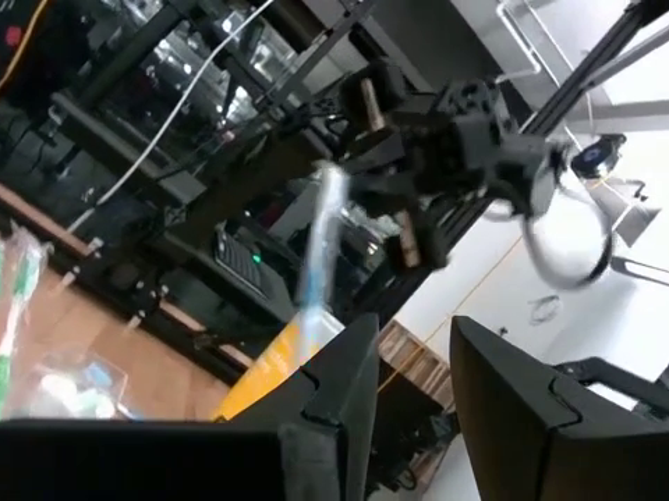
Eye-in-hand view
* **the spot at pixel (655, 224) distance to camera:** 3.32m.
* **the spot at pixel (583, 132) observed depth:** 3.38m.
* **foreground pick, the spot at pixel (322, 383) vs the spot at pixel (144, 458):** The spot at pixel (144, 458).
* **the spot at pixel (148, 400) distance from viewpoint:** 0.56m.
